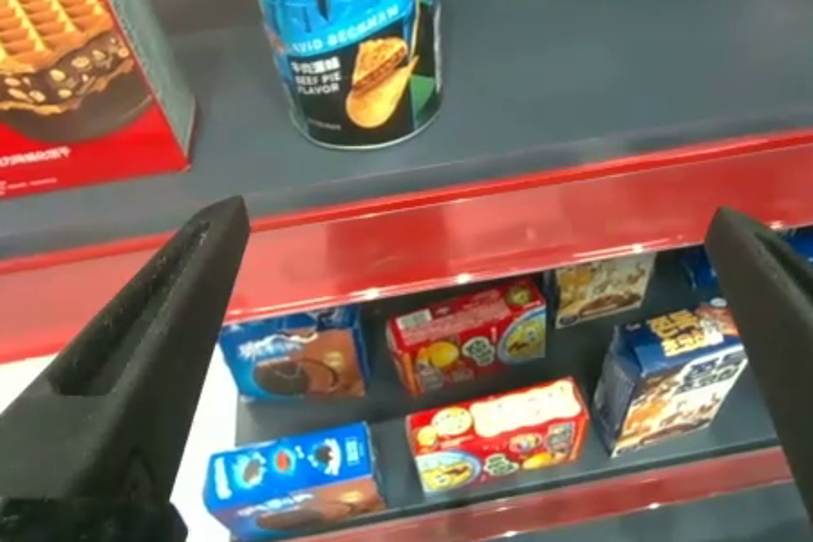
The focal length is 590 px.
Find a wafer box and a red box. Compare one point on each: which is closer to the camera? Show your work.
Wafer box: pixel (22, 89), depth ≈ 19.3 cm
Red box: pixel (499, 436), depth ≈ 46.6 cm
Comparison: 19.3 < 46.6
Answer: wafer box
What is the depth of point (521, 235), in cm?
22.7
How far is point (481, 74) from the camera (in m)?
0.256
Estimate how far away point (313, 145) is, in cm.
23.3
